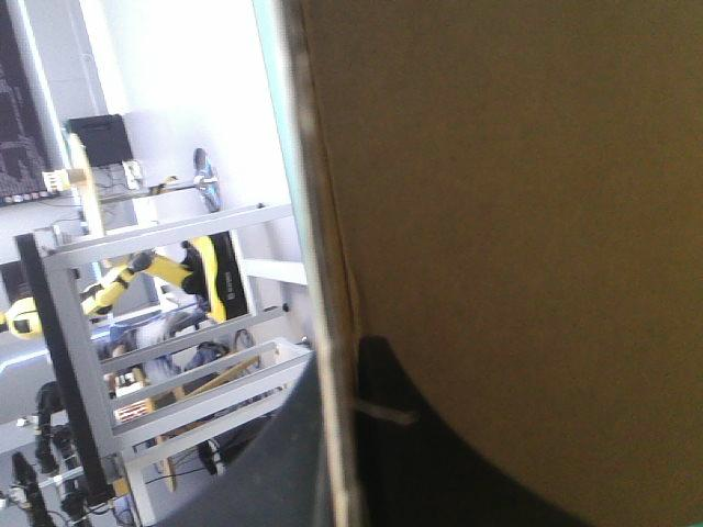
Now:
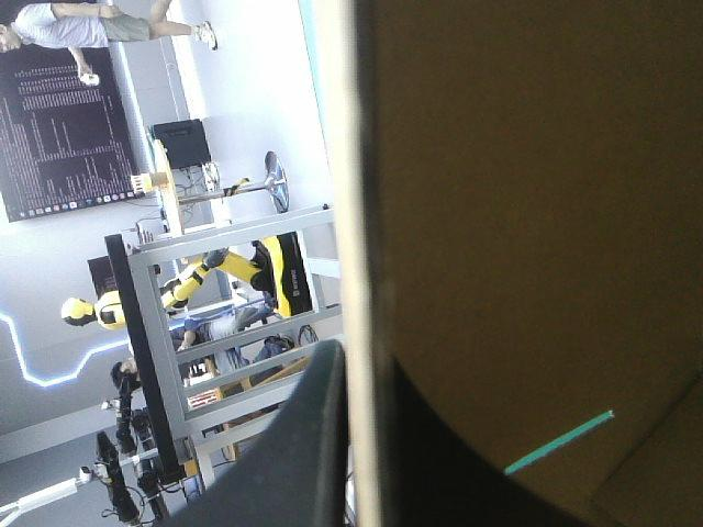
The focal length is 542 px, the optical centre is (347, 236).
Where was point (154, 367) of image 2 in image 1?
[76, 378]
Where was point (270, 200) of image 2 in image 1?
[200, 199]
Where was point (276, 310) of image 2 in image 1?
[209, 314]
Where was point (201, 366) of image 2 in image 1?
[129, 375]
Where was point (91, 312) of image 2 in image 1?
[2, 321]
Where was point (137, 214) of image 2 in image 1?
[53, 215]
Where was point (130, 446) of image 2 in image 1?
[51, 465]
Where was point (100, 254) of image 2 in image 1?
[12, 258]
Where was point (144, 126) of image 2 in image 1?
[58, 121]
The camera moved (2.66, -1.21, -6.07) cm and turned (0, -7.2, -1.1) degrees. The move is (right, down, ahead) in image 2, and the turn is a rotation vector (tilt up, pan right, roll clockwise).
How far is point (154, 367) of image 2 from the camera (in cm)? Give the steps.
In image 1: (76, 378)
Lens distortion: small
Corrected for the turn = (76, 378) rotated by (0, 7.2, 1.1) degrees = (154, 366)
Parallax in y = 366 - 367 = -1 px, too small to triangulate
Depth by eye: about 169.2 cm
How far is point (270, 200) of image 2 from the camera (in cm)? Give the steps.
In image 1: (200, 199)
Lens distortion: small
Corrected for the turn = (200, 199) rotated by (0, 7.2, 1.1) degrees = (272, 198)
Parallax in x = 272 - 270 = 2 px, too small to triangulate
Depth by eye: about 369.9 cm
